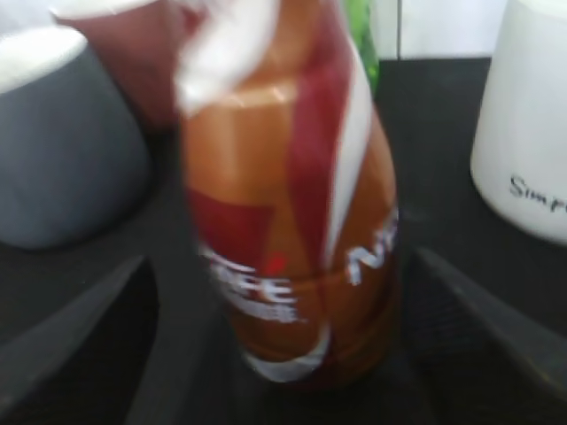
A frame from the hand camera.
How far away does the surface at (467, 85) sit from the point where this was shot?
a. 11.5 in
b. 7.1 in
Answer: a
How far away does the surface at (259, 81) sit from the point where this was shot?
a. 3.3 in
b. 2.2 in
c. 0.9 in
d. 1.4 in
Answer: a
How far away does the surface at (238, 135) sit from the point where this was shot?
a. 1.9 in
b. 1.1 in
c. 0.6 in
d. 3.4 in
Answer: d
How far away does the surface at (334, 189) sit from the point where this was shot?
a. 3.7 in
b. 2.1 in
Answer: a
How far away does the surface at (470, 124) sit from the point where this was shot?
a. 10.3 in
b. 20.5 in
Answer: a
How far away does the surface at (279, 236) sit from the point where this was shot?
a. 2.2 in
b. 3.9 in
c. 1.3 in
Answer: b
